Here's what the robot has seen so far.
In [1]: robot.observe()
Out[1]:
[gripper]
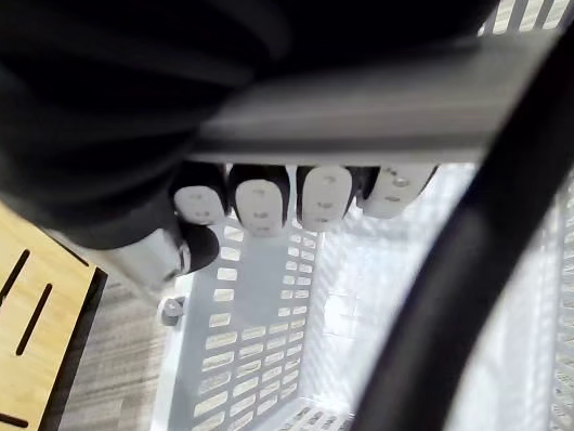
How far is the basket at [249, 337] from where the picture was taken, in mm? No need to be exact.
Approximately 241 mm.
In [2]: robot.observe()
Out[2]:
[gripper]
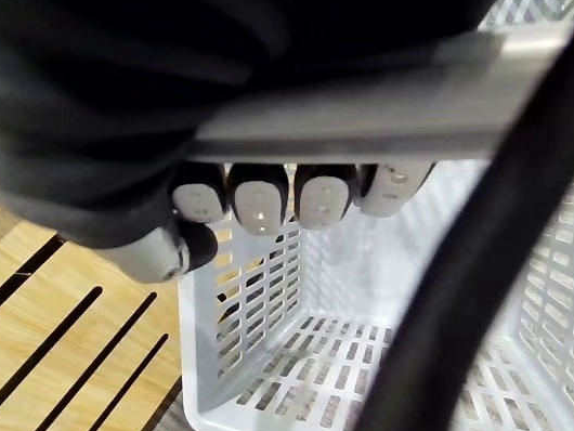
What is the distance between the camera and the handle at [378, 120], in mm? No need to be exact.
Estimated at 60 mm.
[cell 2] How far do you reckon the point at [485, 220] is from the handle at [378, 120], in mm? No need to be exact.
That's roughly 24 mm.
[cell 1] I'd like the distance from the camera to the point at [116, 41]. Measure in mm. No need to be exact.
I'd say 44 mm.
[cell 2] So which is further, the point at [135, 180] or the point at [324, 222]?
That would be the point at [324, 222].
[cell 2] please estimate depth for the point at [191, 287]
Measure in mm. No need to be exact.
It's roughly 211 mm from the lens.
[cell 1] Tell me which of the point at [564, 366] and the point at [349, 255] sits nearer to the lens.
The point at [564, 366] is nearer the lens.
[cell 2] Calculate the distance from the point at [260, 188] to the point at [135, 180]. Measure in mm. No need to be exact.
I'd say 32 mm.
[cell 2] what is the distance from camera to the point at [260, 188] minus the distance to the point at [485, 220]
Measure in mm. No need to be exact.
The gap is 37 mm.
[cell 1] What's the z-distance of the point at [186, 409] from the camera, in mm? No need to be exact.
Looks like 182 mm.
